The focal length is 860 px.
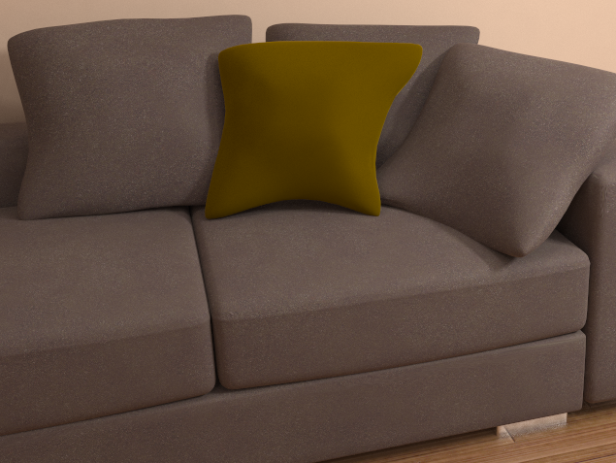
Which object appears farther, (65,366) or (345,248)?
(345,248)

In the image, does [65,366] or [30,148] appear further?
[30,148]

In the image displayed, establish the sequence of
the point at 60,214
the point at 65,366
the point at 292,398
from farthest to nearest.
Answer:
the point at 60,214 > the point at 292,398 > the point at 65,366

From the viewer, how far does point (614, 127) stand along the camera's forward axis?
2247mm

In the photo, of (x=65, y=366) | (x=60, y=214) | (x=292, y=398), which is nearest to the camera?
(x=65, y=366)

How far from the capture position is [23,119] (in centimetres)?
329

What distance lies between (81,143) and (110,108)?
0.44 ft

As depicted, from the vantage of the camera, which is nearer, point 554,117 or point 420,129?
point 554,117

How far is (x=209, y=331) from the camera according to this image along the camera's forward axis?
215 centimetres

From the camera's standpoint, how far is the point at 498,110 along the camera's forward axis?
240 cm

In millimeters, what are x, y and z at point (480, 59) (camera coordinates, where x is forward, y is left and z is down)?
(2578, -528, -526)

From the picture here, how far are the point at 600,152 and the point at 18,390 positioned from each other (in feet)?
5.14

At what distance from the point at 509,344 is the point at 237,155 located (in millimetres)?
975

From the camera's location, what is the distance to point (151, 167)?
2.68 m

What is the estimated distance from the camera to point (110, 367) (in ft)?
6.91

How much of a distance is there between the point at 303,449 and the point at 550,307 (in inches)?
30.0

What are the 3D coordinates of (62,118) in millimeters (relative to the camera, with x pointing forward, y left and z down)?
(2684, 746, -346)

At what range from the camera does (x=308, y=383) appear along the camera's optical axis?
225cm

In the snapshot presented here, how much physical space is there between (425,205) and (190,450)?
93 centimetres

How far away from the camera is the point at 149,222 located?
2653 mm

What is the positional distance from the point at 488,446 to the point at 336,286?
0.68 m

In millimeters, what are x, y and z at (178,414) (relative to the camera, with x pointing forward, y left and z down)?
(2200, 316, 452)

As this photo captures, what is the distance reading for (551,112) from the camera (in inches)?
90.7
